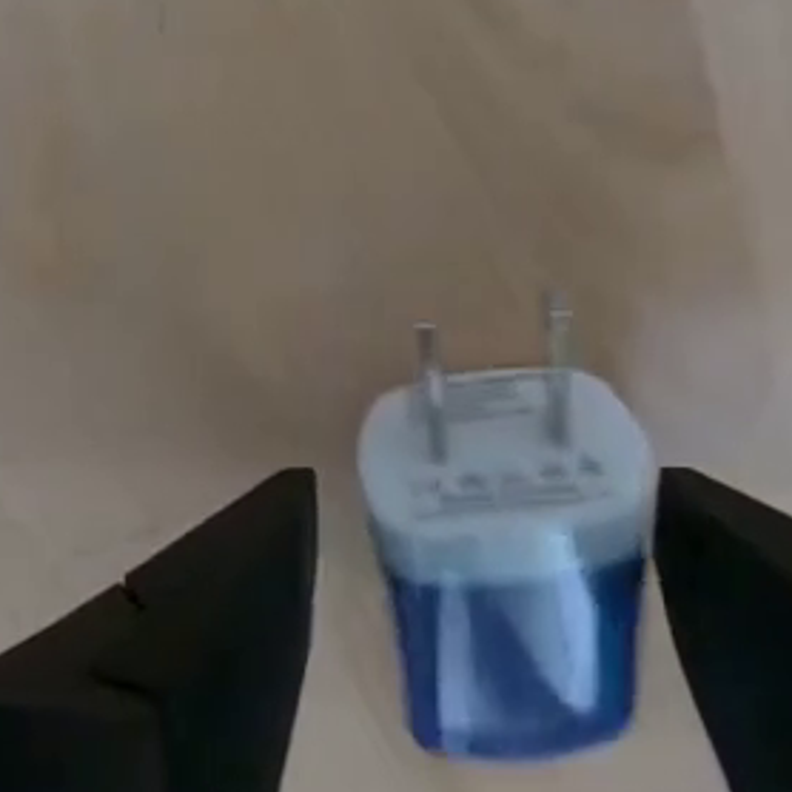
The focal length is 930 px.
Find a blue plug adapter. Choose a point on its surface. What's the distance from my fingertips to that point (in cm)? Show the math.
Where the fingertips would meet: at (487, 507), depth ≈ 10.9 cm
Blue plug adapter: at (508, 576), depth ≈ 8.4 cm
Forward = object depth − fingertip depth = 8.4 − 10.9 = -2.5 cm
Right of the fingertips ≈ -0.1 cm
Down from the fingertips ≈ 0.2 cm
Distance = √(forward² + right² + down²) = √((-2.5)² + (-0.1)² + 0.2²) = 2.5 cm
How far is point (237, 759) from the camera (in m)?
0.07
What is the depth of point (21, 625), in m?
0.12
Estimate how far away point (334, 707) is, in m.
0.13
